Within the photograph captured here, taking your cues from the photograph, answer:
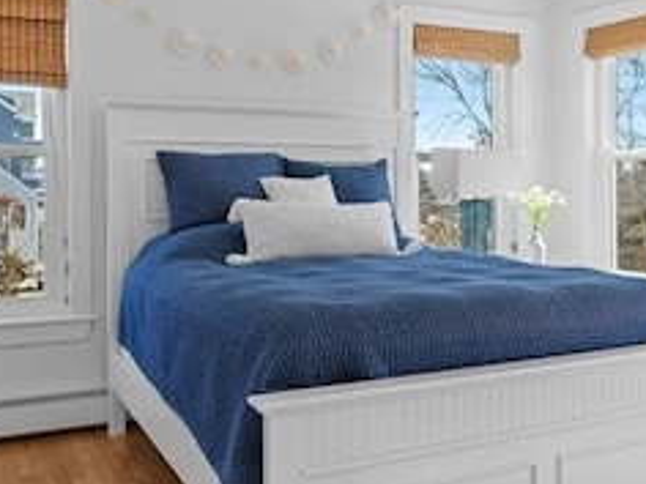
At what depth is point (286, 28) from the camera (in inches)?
179

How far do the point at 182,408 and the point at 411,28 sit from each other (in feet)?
9.69

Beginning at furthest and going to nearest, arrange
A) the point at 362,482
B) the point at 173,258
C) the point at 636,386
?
the point at 173,258 → the point at 636,386 → the point at 362,482

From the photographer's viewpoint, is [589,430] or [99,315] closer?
[589,430]

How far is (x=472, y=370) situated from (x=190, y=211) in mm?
2010

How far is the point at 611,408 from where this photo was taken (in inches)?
94.9

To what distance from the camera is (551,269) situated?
3.07m

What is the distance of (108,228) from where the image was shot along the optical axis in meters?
4.09

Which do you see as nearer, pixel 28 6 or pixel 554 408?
pixel 554 408

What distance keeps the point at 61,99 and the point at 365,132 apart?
1.55 metres

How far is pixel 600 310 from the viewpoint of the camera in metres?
2.49

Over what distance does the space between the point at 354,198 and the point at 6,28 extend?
5.83 feet

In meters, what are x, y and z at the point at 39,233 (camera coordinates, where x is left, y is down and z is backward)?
(1.34, -0.05, -4.22)

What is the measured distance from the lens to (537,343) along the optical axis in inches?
93.5

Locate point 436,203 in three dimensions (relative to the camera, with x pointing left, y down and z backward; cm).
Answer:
(-68, -23, -512)

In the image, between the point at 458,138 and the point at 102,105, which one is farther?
the point at 458,138

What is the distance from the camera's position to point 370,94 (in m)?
4.77

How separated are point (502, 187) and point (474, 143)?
698mm

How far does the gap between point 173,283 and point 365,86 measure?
2132mm

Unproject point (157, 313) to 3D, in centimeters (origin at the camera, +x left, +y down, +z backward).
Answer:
(56, 24, -304)

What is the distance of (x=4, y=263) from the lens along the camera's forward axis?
4.16 metres

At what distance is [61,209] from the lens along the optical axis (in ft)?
13.8

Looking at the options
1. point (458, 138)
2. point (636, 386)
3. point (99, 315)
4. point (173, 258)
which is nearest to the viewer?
point (636, 386)
